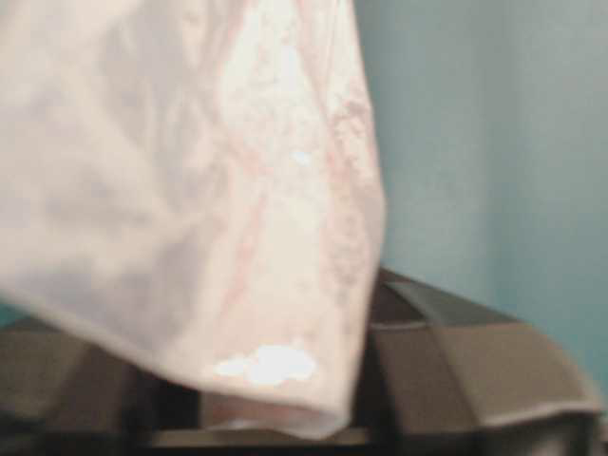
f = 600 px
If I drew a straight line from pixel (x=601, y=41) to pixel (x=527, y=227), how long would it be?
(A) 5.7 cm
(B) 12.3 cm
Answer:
(B)
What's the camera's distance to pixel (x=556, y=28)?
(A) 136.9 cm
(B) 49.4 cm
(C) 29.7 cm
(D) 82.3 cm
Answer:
(C)
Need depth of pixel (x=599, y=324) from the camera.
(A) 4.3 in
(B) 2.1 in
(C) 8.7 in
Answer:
(C)
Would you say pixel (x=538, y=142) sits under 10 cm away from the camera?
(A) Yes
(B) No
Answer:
(B)
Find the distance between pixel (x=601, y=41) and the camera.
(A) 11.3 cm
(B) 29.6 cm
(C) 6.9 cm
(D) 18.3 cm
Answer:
(B)
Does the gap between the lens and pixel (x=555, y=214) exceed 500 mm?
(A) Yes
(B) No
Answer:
(B)
